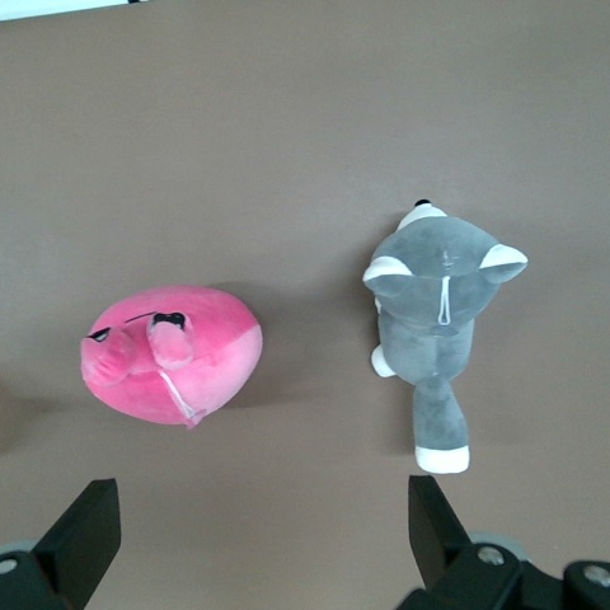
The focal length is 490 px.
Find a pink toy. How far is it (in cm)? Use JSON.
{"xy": [170, 352], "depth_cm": 41.1}
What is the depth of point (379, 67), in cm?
55.8
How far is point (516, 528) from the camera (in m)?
0.603
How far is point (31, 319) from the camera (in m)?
0.613
